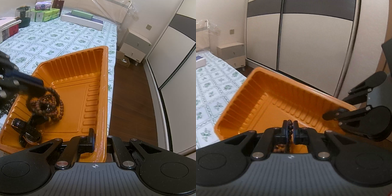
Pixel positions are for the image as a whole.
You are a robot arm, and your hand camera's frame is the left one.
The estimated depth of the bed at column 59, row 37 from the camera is 54.3 centimeters.
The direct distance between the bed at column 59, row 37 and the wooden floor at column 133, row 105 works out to 97.4 centimeters.
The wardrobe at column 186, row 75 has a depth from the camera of 90.4 centimeters.
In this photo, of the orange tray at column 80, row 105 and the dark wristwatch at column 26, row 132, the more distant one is the orange tray.
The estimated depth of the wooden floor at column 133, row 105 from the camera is 118.6 centimeters.
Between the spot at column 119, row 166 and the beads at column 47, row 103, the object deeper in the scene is the beads at column 47, row 103.
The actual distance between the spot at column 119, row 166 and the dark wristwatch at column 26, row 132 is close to 18.1 centimeters.
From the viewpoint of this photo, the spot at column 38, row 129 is 21.0 centimeters away.
